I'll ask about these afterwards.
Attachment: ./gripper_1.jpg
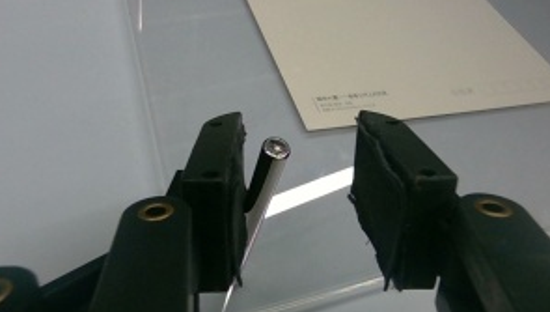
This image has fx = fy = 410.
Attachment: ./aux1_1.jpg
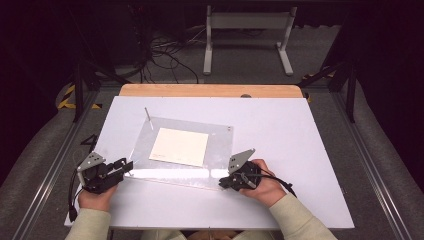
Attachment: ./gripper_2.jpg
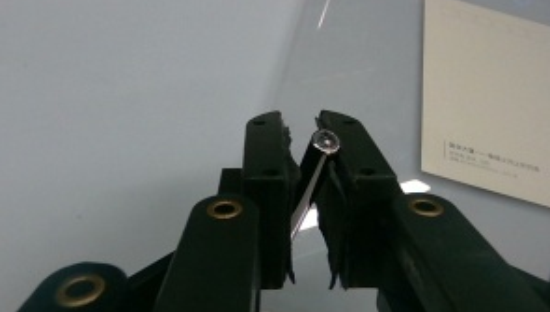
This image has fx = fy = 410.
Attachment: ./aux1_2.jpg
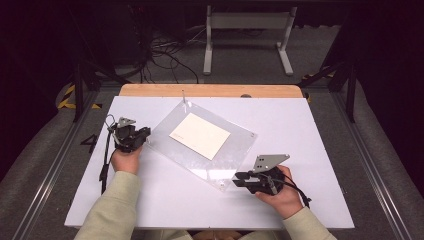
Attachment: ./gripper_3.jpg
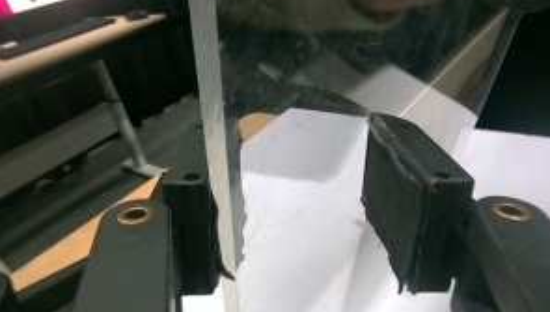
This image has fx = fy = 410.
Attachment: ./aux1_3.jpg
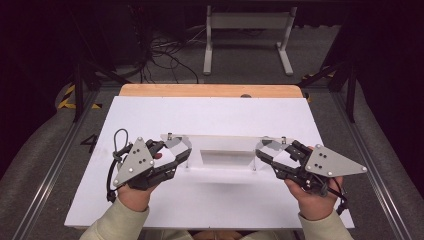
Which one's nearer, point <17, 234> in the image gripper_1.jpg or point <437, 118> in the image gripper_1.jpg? Point <17, 234> in the image gripper_1.jpg
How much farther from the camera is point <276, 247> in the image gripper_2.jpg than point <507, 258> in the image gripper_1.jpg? 0.024 metres
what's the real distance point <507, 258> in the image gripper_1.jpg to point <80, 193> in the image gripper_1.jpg 0.131 metres
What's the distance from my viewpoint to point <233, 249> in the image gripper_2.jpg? 0.067 metres
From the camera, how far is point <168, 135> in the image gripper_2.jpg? 0.157 metres
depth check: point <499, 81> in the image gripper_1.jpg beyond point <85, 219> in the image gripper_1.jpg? Yes
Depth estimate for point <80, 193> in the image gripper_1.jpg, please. 0.141 metres
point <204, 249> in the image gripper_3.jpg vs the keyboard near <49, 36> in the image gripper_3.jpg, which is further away The keyboard near <49, 36> in the image gripper_3.jpg
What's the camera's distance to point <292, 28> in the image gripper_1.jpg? 0.232 metres
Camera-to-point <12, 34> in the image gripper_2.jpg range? 0.175 metres
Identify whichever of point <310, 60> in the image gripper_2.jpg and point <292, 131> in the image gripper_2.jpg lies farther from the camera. Point <310, 60> in the image gripper_2.jpg
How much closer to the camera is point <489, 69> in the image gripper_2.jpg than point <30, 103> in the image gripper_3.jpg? 1.638 metres
